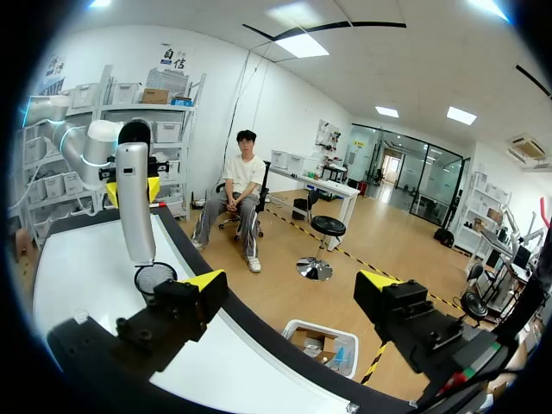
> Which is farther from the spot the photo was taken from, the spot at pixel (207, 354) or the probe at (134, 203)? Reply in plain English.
The spot at pixel (207, 354) is further away.
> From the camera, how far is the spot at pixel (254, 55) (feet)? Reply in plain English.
The depth is 7.4 feet.
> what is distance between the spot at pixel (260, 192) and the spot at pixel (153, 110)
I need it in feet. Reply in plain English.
approx 5.4 feet
